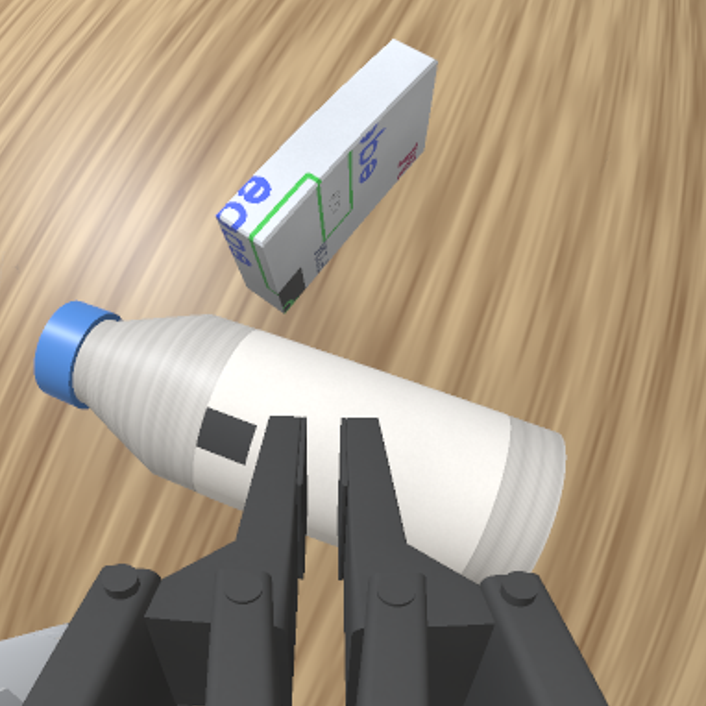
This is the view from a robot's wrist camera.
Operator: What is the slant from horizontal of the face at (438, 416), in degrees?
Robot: 36 degrees.
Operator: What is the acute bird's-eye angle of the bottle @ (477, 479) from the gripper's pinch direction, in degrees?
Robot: 19 degrees.
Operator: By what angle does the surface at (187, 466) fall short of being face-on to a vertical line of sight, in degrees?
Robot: 51 degrees.
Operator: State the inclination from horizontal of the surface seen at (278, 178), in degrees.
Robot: 0 degrees.
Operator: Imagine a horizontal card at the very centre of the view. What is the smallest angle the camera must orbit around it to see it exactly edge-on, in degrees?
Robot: 73 degrees.
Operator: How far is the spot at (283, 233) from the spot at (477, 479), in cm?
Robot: 8 cm.
